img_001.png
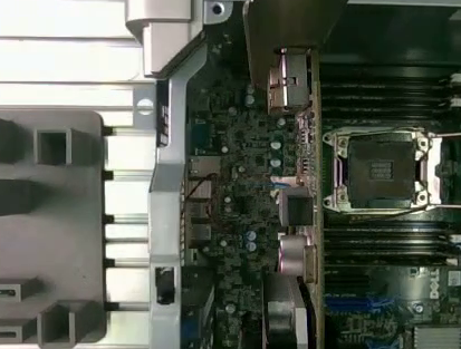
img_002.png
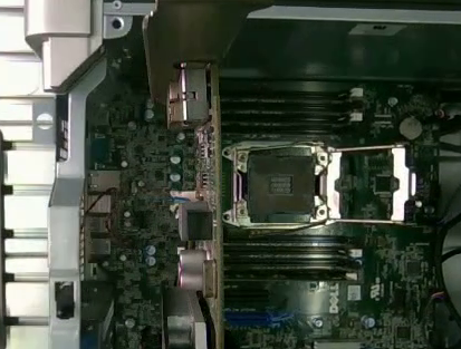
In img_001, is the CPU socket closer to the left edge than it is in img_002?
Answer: no
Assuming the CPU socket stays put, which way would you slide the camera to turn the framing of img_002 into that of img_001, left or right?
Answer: left
